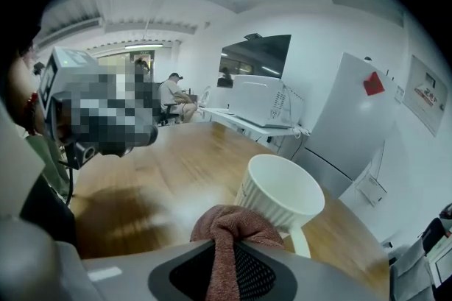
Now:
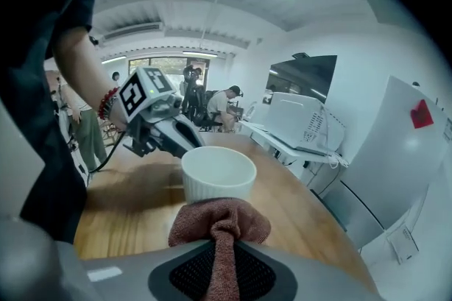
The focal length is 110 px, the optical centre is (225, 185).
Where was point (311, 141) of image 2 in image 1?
[276, 118]
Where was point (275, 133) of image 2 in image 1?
[242, 115]
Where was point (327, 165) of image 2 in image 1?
[291, 137]
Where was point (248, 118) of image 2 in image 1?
[204, 103]
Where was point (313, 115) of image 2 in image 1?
[277, 94]
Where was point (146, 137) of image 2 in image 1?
moved
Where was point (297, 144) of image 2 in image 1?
[265, 122]
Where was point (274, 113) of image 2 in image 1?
[239, 96]
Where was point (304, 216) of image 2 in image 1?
hidden
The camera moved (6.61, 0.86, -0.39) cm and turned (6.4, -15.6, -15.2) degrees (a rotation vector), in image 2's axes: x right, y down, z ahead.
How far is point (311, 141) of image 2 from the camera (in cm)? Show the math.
Same point in image 1: (276, 118)
Lens distortion: too large to triangulate
Depth by eye ≈ 45.9 cm
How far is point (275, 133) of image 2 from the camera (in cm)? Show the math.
Same point in image 1: (242, 115)
Lens distortion: too large to triangulate
Depth by eye ≈ 56.7 cm
